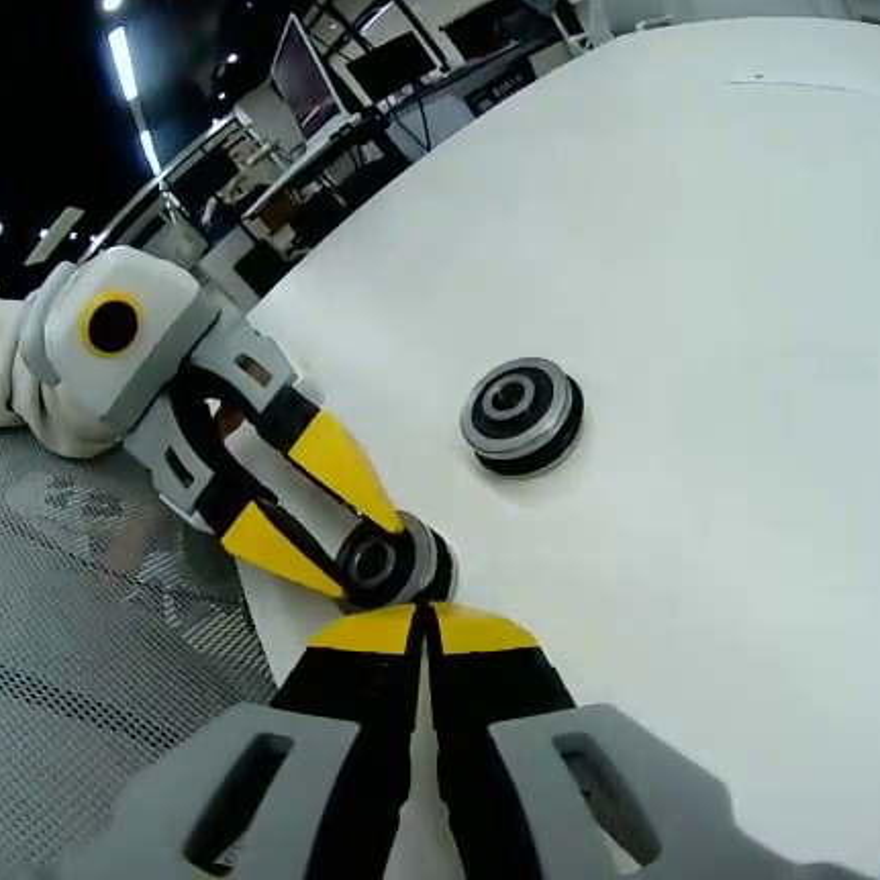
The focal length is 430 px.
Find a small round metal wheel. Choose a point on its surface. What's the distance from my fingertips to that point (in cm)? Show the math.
Where the fingertips would meet: at (419, 598), depth ≈ 12.5 cm
Small round metal wheel: at (521, 419), depth ≈ 13.9 cm
Forward = object depth − fingertip depth = 13.9 − 12.5 = 1.4 cm
Right of the fingertips ≈ 3.4 cm
Down from the fingertips ≈ -5.6 cm
Total distance = √(forward² + right² + down²) = √(1.4² + 3.4² + (-5.6)²) = 6.7 cm
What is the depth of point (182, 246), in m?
4.751
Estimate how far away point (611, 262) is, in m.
0.190
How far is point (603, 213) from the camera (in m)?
0.220
